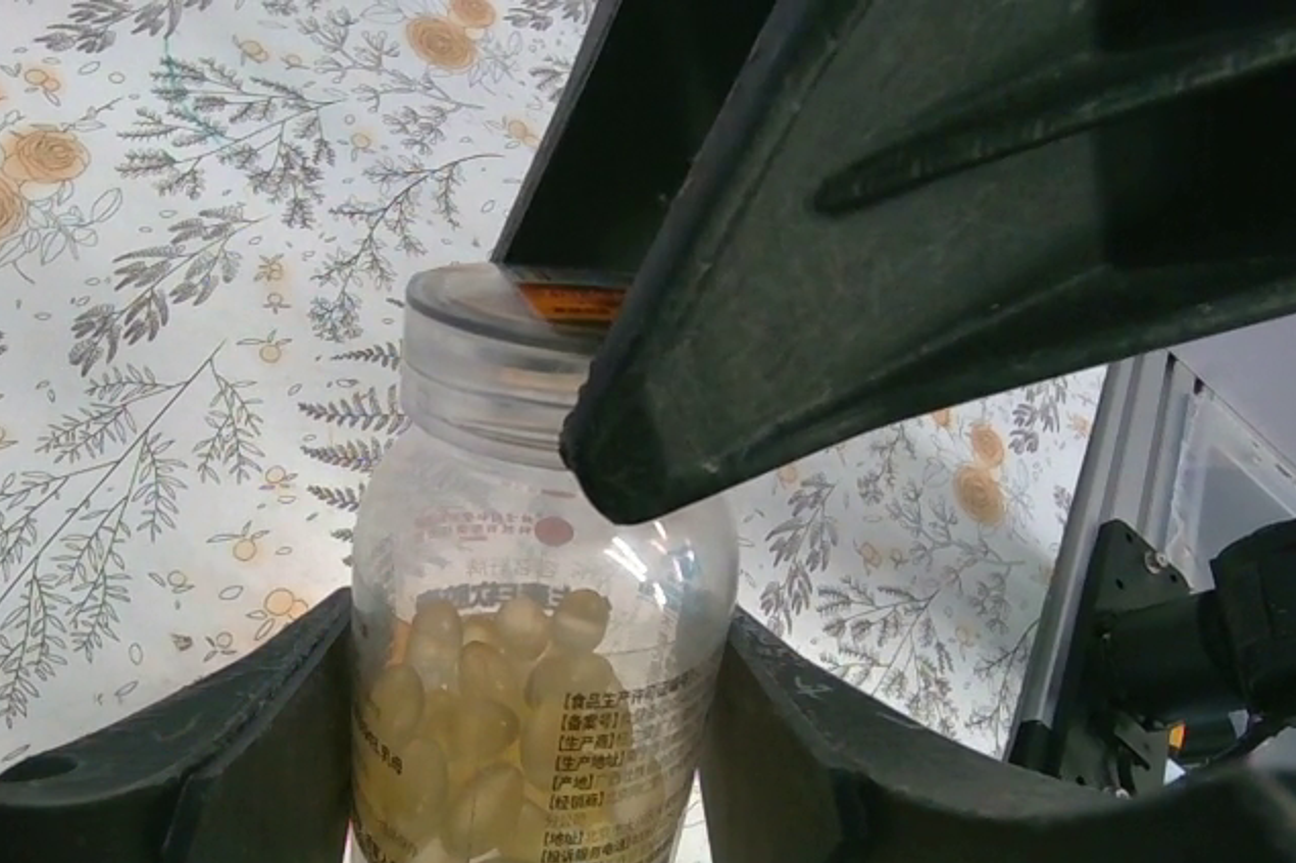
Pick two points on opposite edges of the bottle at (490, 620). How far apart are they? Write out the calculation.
True span: about 4.8 cm
Edge pixels: (354, 617), (727, 626)
Apparent span = sqrt((727 - 354)^2 + (626 - 617)^2) = 373 px
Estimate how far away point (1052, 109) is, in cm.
7.7
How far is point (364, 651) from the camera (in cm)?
11.2
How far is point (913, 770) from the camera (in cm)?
7.4
